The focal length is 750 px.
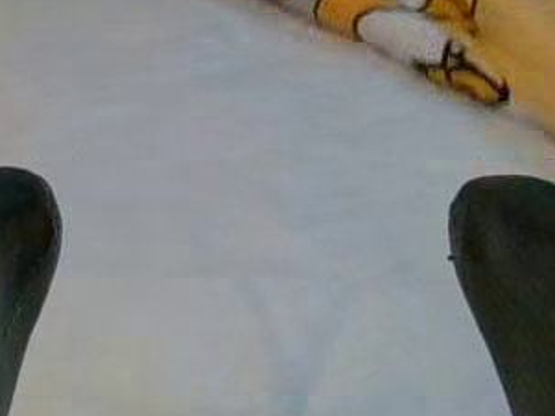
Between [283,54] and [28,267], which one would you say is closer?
[28,267]

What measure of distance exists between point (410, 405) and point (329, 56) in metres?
0.363

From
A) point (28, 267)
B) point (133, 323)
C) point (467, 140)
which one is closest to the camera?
point (28, 267)

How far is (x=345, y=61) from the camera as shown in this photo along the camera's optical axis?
61.5cm

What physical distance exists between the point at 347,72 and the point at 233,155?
14.4cm

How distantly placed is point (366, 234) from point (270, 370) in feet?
0.353

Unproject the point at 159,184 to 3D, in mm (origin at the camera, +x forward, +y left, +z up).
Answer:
(485, 77, 15)

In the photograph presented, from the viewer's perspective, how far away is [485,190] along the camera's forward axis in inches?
4.07

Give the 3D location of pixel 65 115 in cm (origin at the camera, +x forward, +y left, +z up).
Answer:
(58.5, 16.9, 7.4)

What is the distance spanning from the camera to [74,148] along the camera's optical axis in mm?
538

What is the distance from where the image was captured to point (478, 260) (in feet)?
0.343

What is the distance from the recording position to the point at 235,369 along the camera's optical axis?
34.9 centimetres

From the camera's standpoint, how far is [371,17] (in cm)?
61.4

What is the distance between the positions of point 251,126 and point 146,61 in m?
0.174

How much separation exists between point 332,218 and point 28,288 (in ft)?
1.144

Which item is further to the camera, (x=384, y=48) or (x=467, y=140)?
(x=384, y=48)

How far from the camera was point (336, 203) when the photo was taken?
1.477 ft

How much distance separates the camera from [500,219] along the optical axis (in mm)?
98

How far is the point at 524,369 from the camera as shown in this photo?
9.3cm

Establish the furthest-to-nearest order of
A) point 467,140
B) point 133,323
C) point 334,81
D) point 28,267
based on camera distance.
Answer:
1. point 334,81
2. point 467,140
3. point 133,323
4. point 28,267

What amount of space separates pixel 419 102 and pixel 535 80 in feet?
0.279

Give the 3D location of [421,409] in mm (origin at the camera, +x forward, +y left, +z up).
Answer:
(335, -60, -84)
